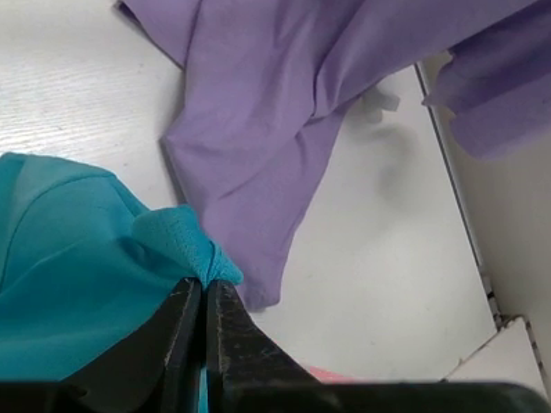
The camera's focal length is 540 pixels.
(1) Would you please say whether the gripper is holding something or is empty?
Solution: The gripper is closed on a piece of teal fabric.
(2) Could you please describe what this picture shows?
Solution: A dark gripper is pinching a piece of teal fabric above a white surface, with a purple cloth lying nearby and a bit of pink at the bottom edge.
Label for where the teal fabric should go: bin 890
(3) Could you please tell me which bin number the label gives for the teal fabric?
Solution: The label gives bin 890.
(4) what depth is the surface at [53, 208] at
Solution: It's 224 mm away.
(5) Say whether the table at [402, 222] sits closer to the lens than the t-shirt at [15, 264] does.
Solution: Nope.
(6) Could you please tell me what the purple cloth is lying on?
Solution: A white surface
